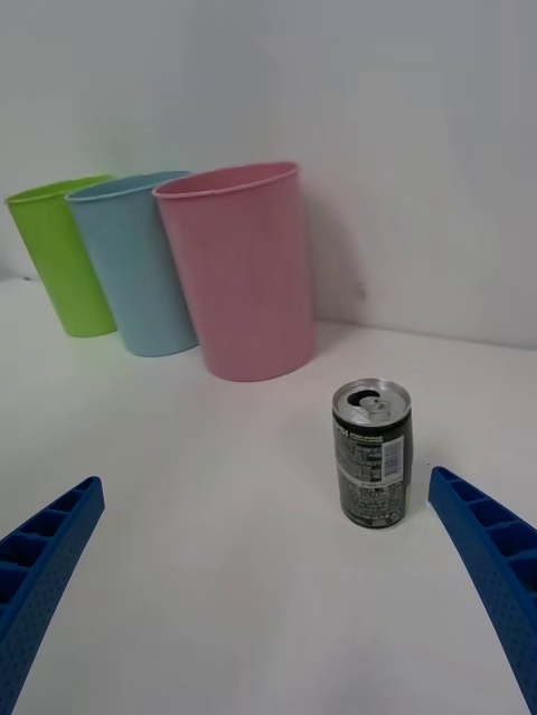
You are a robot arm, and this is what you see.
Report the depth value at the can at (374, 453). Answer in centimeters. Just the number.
28.6
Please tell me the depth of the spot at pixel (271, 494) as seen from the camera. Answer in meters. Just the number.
0.370
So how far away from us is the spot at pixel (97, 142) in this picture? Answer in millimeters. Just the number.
702
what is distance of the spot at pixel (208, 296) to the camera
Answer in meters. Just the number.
0.476
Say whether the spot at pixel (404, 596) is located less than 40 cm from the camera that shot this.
Yep
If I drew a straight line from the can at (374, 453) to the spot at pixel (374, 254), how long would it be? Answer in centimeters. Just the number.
32.6
